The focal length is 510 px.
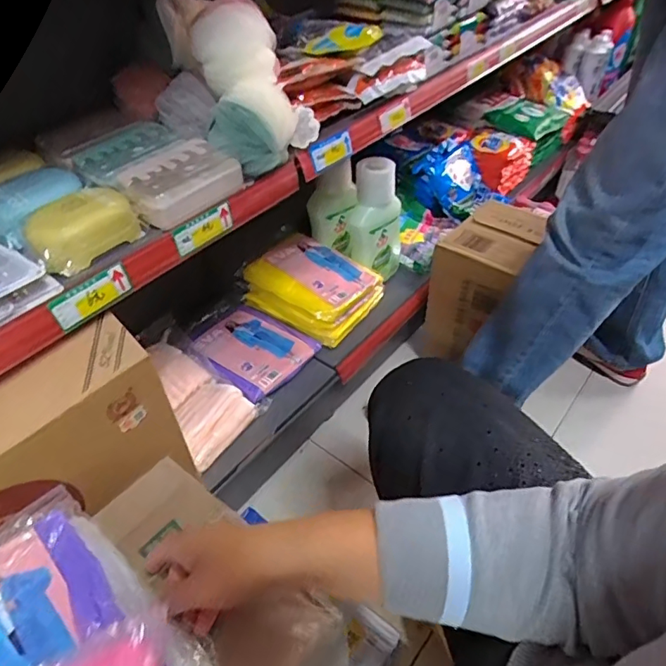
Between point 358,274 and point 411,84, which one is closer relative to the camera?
point 411,84

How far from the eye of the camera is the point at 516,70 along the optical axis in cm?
144.5

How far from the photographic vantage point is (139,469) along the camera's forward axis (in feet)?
2.06

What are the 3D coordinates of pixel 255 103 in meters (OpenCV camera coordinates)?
(-0.096, -0.281, 0.631)

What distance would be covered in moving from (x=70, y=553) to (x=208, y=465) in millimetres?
389

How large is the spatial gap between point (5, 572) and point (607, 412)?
3.653ft

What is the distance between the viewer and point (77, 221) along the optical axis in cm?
54.9

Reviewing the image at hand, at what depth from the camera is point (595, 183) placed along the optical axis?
712 mm

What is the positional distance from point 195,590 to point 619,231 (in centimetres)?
67.1

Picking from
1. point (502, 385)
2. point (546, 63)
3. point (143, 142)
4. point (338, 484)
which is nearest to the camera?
point (143, 142)

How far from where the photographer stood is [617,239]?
710 mm

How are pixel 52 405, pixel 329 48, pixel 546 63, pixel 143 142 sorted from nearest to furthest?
pixel 52 405 → pixel 143 142 → pixel 329 48 → pixel 546 63

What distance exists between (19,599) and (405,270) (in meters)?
0.92

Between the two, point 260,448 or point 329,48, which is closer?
point 329,48

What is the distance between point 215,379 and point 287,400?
131mm

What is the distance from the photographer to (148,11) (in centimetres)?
75.5

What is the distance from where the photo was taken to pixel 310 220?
3.523 ft

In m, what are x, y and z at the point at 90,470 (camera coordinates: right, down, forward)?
(-0.281, 0.159, 0.589)

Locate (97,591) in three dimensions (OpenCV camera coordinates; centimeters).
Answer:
(-18.7, 20.5, 40.5)

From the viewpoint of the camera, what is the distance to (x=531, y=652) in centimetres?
36.0

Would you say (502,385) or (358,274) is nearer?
(502,385)

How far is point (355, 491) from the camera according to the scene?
0.96m

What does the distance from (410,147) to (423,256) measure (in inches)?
13.29
